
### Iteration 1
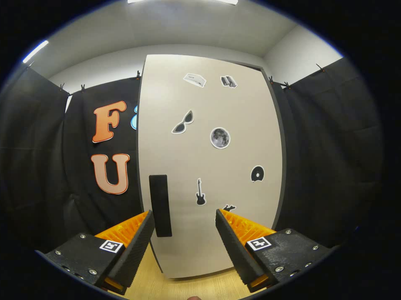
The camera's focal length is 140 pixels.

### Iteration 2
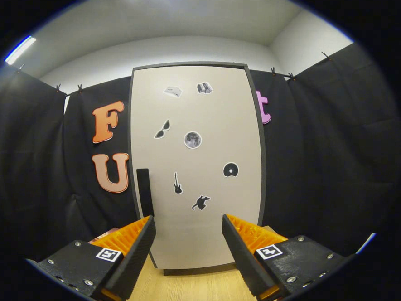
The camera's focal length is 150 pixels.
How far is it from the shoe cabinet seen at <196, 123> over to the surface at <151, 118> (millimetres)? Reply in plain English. My estimate is 126 mm.
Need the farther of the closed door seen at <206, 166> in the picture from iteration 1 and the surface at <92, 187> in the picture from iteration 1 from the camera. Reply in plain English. The surface at <92, 187> in the picture from iteration 1 sits farther back.
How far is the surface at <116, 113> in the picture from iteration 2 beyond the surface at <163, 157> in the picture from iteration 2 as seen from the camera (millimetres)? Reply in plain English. The gap is 498 mm.
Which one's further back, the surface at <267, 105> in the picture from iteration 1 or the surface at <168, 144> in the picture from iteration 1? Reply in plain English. The surface at <267, 105> in the picture from iteration 1 is the more distant one.
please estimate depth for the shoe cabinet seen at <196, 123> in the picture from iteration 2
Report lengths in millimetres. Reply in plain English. 399 mm.
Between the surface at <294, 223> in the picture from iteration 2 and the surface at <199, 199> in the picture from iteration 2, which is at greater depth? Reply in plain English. That would be the surface at <294, 223> in the picture from iteration 2.
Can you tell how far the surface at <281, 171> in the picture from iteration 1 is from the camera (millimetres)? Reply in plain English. It's 323 mm away.
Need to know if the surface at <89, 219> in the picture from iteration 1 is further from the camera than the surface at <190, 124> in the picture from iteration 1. yes
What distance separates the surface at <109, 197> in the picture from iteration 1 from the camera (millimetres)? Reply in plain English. Roughly 700 mm.
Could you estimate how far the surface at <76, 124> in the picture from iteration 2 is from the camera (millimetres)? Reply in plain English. 837 mm from the camera.
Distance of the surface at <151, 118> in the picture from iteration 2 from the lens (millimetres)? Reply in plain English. Maybe 389 mm.
